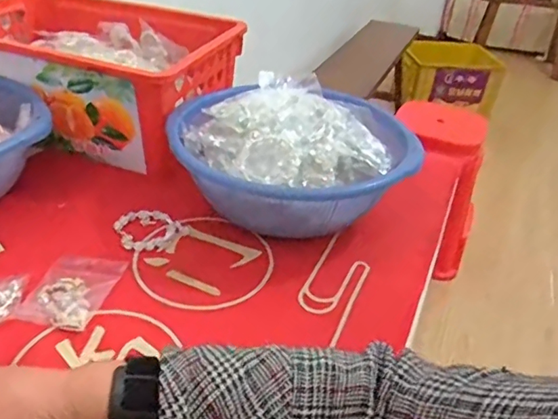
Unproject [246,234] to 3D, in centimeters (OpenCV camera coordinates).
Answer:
(-3.4, 2.6, 57.0)

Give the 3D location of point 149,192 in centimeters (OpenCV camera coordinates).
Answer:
(-16.0, -2.1, 65.5)

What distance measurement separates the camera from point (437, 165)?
30.01 inches

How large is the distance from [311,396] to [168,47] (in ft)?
1.877

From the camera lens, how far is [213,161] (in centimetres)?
53.8

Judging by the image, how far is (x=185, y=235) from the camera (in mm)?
567

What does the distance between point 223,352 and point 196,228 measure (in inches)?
10.47

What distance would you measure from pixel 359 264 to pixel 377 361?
21.4cm

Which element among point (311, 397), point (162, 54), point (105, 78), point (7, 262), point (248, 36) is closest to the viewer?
point (311, 397)

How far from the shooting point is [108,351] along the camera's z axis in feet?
1.422

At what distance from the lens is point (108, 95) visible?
0.600 metres

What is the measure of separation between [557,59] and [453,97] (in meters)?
0.651

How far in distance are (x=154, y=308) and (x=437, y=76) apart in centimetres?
207.4

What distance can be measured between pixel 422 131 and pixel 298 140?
1.123 m

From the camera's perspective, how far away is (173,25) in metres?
0.750

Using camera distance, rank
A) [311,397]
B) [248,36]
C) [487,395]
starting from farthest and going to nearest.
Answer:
[248,36] > [311,397] > [487,395]

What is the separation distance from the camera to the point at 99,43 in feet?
2.462

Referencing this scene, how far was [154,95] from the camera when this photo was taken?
0.579 m

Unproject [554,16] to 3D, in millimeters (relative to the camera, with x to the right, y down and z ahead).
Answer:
(1091, -762, 2159)

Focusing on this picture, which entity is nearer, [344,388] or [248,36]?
[344,388]

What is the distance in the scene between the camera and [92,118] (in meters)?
0.626

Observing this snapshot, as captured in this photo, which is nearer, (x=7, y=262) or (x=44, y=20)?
(x=7, y=262)

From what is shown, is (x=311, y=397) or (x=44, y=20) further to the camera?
(x=44, y=20)
